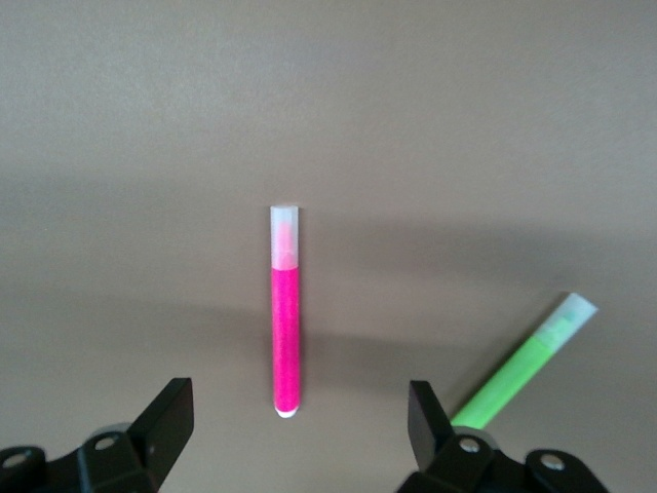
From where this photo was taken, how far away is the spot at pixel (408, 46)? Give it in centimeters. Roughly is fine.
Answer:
21
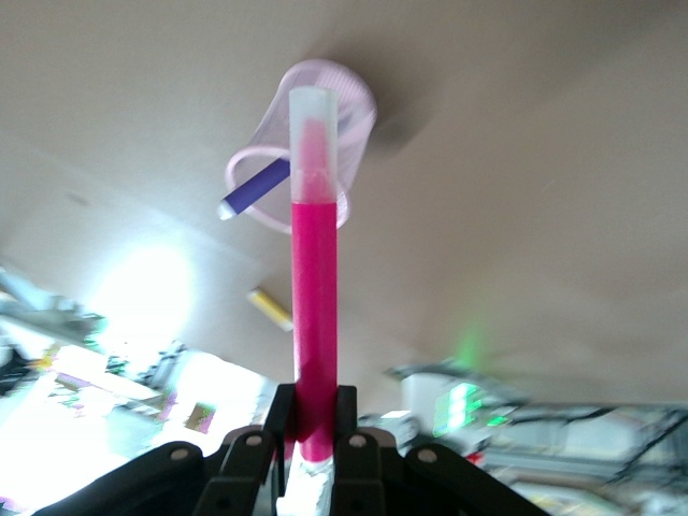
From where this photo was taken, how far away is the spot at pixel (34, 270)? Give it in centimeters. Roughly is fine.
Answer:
99
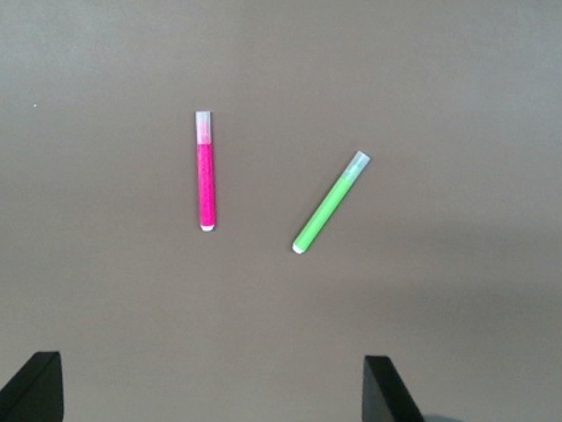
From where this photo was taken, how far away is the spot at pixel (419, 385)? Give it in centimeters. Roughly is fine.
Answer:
63
